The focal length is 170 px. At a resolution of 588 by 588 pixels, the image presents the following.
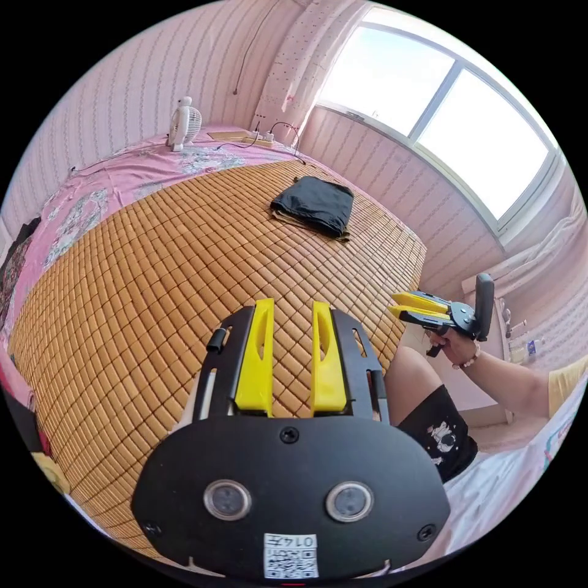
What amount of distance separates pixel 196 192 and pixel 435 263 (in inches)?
63.37

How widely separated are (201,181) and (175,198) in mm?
124

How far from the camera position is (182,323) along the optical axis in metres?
0.243

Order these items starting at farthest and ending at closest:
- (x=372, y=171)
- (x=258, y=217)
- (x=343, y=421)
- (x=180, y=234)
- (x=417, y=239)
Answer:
(x=372, y=171) > (x=417, y=239) > (x=258, y=217) > (x=180, y=234) > (x=343, y=421)

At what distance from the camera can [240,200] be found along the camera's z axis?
43.1cm

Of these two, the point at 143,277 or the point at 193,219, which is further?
the point at 193,219

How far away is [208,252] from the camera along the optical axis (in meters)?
0.323

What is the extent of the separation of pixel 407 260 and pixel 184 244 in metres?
0.681

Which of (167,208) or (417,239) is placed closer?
(167,208)

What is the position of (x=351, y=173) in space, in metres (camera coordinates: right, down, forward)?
(0.437, -1.018, 1.131)

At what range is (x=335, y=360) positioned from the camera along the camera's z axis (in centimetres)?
7.8

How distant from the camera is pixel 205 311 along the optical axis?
0.865 ft

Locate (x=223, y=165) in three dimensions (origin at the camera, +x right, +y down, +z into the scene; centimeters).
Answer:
(-29.2, -53.9, 52.7)

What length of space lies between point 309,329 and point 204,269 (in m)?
0.227

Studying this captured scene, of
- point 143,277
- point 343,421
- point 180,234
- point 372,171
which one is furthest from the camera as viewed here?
point 372,171

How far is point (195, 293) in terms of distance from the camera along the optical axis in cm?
27.2

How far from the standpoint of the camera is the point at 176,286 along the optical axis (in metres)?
0.268

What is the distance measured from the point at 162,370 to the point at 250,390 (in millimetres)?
237

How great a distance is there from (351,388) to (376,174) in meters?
1.489

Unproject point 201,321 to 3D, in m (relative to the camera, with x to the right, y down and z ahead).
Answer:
(-0.154, 0.034, 0.254)

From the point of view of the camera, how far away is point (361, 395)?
0.062 m

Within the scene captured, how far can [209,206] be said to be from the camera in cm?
39.0

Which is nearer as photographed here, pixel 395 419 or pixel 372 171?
pixel 395 419
